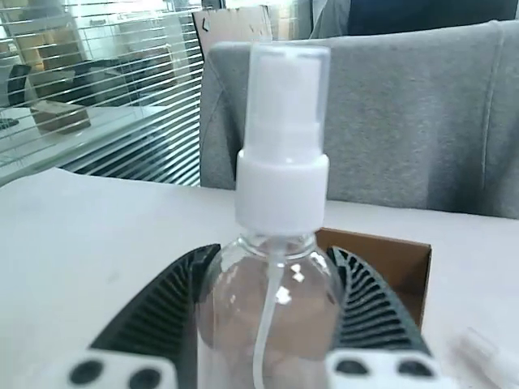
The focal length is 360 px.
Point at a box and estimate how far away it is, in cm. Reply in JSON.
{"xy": [54, 117], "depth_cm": 84.9}
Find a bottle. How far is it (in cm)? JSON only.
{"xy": [268, 307], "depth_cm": 9.8}
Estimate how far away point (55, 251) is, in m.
0.448
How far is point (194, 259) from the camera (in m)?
0.119
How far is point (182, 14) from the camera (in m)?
1.230
